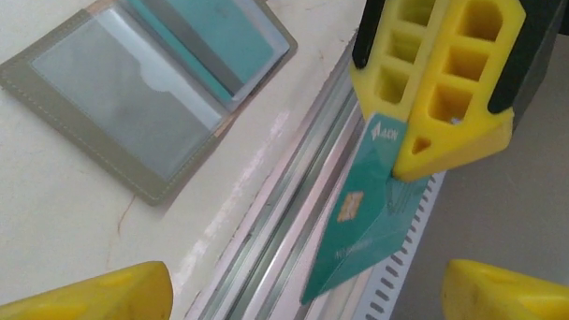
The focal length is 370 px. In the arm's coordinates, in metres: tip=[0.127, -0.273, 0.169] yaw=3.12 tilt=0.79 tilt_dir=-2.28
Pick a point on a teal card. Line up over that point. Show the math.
Teal card: pixel (365, 218)
Going straight down, the gripper lands at: (300, 277)
Error right in the picture: about 0.022 m
Error up in the picture: about 0.014 m
Picture right, in the arm's axes = (cos(yaw), sin(yaw)) = (cos(3.12), sin(3.12)) = (-1.000, 0.022)
Picture up, in the arm's axes = (-sin(yaw), cos(yaw)) = (-0.022, -1.000)
Move = error right * picture right + error up * picture up = 0.022 * (-1.000, 0.022) + 0.014 * (-0.022, -1.000) = (-0.022, -0.014) m
New position = tip + move = (0.127, -0.273) + (-0.022, -0.014) = (0.105, -0.287) m
Distance to move = sqrt((-0.022)^2 + (-0.014)^2) = 0.026 m
Lined up before moving (within 0.02 m)? 0.026 >= 0.02, so no
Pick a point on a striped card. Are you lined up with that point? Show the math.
Striped card: pixel (201, 25)
Going straight down, the gripper lands at: (300, 277)
Error right in the picture: about 0.012 m (measured parallel to the ground, though from here the point appears left of the landing spot)
Error up in the picture: about 0.128 m
Picture right, in the arm's axes = (cos(yaw), sin(yaw)) = (cos(3.12), sin(3.12)) = (-1.000, 0.022)
Picture up, in the arm's axes = (-sin(yaw), cos(yaw)) = (-0.022, -1.000)
Move = error right * picture right + error up * picture up = 0.012 * (-1.000, 0.022) + 0.128 * (-0.022, -1.000) = (-0.015, -0.128) m
New position = tip + move = (0.127, -0.273) + (-0.015, -0.128) = (0.112, -0.401) m
Distance to move = sqrt((-0.015)^2 + (-0.128)^2) = 0.129 m
Lined up (within 0.02 m)? 0.129 >= 0.02, so no
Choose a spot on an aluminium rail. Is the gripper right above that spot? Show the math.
Aluminium rail: pixel (267, 228)
Going straight down, the gripper lands at: (300, 277)
Error right in the picture: about 0.067 m (measured parallel to the ground, though from here the point appears left of the landing spot)
Error up in the picture: about -0.003 m
Picture right, in the arm's axes = (cos(yaw), sin(yaw)) = (cos(3.12), sin(3.12)) = (-1.000, 0.022)
Picture up, in the arm's axes = (-sin(yaw), cos(yaw)) = (-0.022, -1.000)
Move = error right * picture right + error up * picture up = 0.067 * (-1.000, 0.022) + (-0.003) * (-0.022, -1.000) = (-0.067, 0.004) m
New position = tip + move = (0.127, -0.273) + (-0.067, 0.004) = (0.060, -0.269) m
Distance to move = sqrt((-0.067)^2 + 0.004^2) = 0.067 m
Lined up (within 0.02 m)? 0.067 >= 0.02, so no
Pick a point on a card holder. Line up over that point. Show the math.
Card holder: pixel (123, 97)
Going straight down, the gripper lands at: (300, 277)
Error right in the picture: about -0.031 m
Error up in the picture: about 0.076 m
Picture right, in the arm's axes = (cos(yaw), sin(yaw)) = (cos(3.12), sin(3.12)) = (-1.000, 0.022)
Picture up, in the arm's axes = (-sin(yaw), cos(yaw)) = (-0.022, -1.000)
Move = error right * picture right + error up * picture up = -0.031 * (-1.000, 0.022) + 0.076 * (-0.022, -1.000) = (0.029, -0.077) m
New position = tip + move = (0.127, -0.273) + (0.029, -0.077) = (0.156, -0.350) m
Distance to move = sqrt(0.029^2 + (-0.077)^2) = 0.082 m
Lined up before moving (within 0.02 m)? 0.082 >= 0.02, so no
